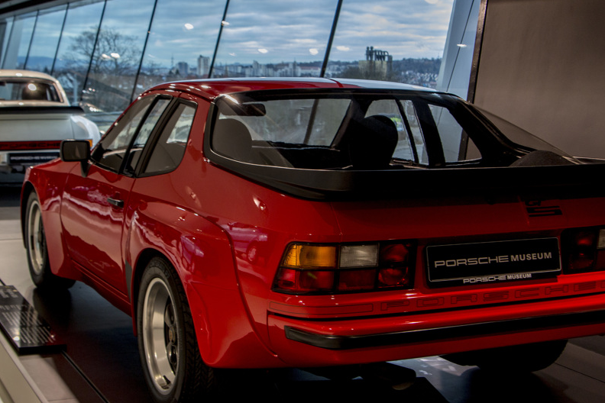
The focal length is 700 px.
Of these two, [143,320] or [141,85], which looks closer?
[143,320]

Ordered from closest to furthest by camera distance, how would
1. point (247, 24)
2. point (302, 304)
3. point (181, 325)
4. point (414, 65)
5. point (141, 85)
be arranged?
point (302, 304) → point (181, 325) → point (414, 65) → point (247, 24) → point (141, 85)

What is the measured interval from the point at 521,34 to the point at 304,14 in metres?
5.29

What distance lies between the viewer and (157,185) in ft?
10.2

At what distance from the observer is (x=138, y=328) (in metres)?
3.22

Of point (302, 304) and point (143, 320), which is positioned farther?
point (143, 320)

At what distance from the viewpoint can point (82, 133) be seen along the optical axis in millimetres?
8722

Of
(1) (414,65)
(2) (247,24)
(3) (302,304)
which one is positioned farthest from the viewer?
(2) (247,24)

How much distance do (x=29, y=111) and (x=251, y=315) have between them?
22.5 ft

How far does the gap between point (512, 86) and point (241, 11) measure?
730cm

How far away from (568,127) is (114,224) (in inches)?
111

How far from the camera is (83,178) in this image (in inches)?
154

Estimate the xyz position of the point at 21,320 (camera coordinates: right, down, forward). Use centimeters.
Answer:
(-170, 72, 418)

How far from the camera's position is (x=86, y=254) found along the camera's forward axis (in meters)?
3.85

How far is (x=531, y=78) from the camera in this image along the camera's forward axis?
4.65 metres

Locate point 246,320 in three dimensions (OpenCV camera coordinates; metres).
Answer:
(-0.20, 0.43, 2.49)

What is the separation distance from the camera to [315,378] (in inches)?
139

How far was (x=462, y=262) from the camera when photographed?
2.53m

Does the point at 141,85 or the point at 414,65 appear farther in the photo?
the point at 141,85

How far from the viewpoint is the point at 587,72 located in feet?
14.0

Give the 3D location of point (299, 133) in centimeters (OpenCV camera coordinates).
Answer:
(-4, -88, 892)

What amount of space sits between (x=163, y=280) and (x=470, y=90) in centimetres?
323

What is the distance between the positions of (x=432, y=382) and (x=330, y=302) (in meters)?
1.49
